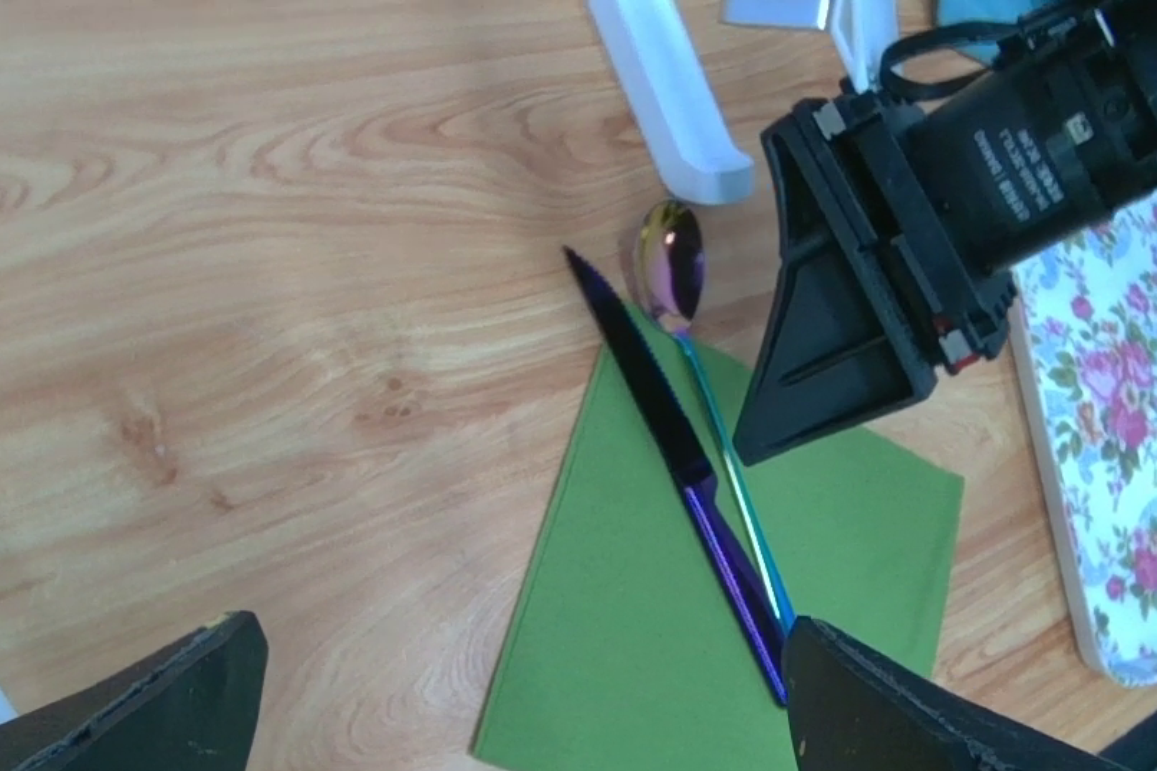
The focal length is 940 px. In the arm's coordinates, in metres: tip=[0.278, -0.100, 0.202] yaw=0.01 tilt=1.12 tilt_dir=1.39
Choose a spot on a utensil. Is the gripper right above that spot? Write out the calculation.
Utensil: at (669, 241)
Going straight down, the gripper lands at: (324, 685)
Error right in the image ≈ 0.132 m
Error up in the image ≈ 0.188 m
Image right, in the arm's axes = (cos(yaw), sin(yaw)) = (cos(0.01), sin(0.01)) = (1.000, 0.010)
Image up, in the arm's axes = (-sin(yaw), cos(yaw)) = (-0.010, 1.000)
Move = error right * image right + error up * image up = 0.132 * (1.000, 0.010) + 0.188 * (-0.010, 1.000) = (0.130, 0.189) m
Target = tip + move = (0.278, -0.100) + (0.130, 0.189) = (0.408, 0.089) m
Length of the move = sqrt(0.130^2 + 0.189^2) = 0.229 m
Lined up (within 0.02 m)? 0.229 >= 0.02, so no
